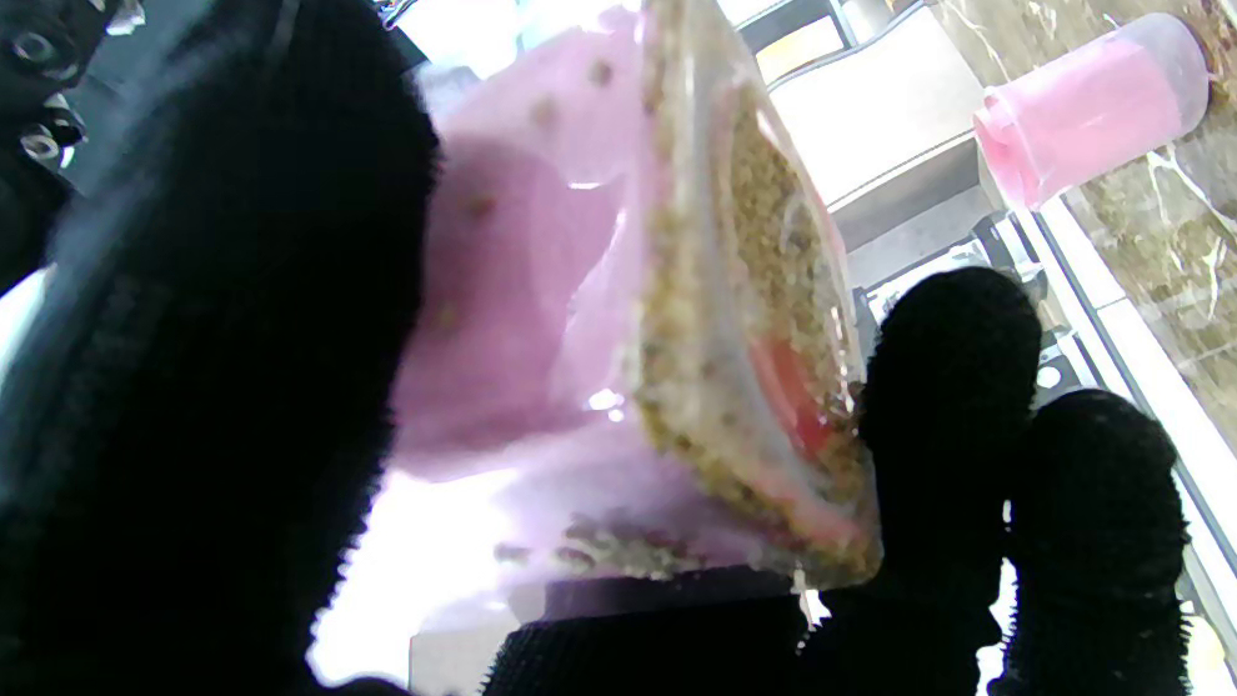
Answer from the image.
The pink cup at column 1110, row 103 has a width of 2 inches.
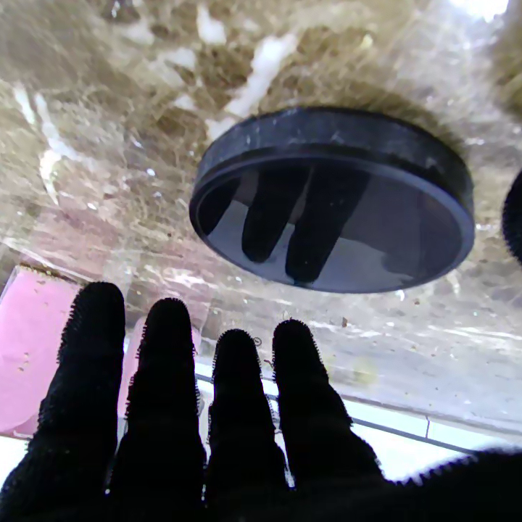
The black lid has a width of 3 inches.
